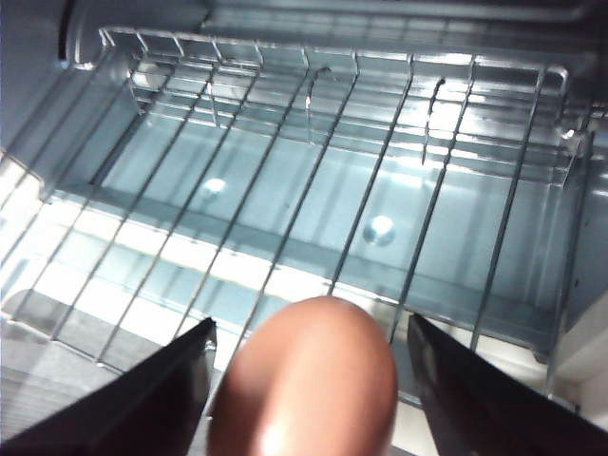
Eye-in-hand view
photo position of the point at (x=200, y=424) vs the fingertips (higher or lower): Lower.
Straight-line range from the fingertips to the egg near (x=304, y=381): 0.029m.
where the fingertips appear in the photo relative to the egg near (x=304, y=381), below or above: Above.
